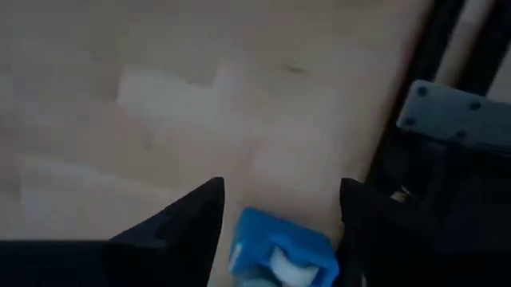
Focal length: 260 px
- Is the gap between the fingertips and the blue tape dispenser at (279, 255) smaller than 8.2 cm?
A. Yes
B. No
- B. No
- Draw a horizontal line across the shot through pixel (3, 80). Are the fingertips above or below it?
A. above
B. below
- B. below
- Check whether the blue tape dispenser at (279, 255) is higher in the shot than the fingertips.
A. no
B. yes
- A. no
